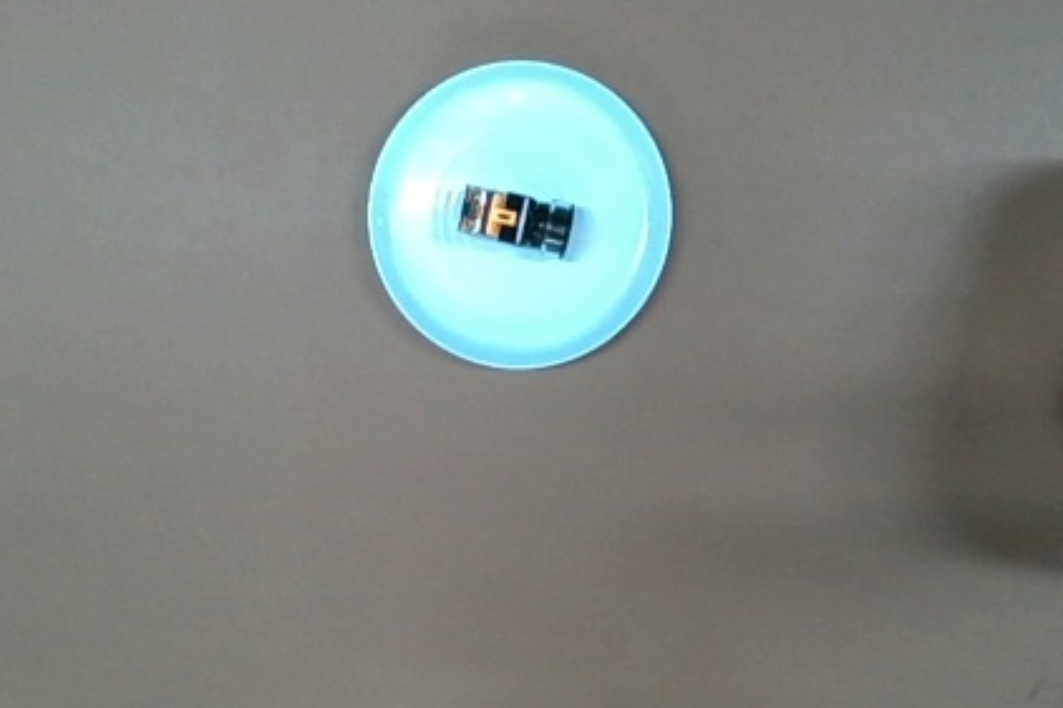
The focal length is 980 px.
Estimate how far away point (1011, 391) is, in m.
0.618
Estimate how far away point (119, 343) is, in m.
0.633
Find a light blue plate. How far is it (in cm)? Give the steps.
Pixel: (542, 132)
Endpoints: (412, 106), (628, 322)
Size in the image = sqrt((628 - 412)^2 + (322 - 106)^2) = 305 px
Actual size ≈ 18.7 cm
Distance from the camera = focal length * actual size / size in the image = 980 * 18.7 / 305 = 60.1 cm
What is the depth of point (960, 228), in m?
0.607
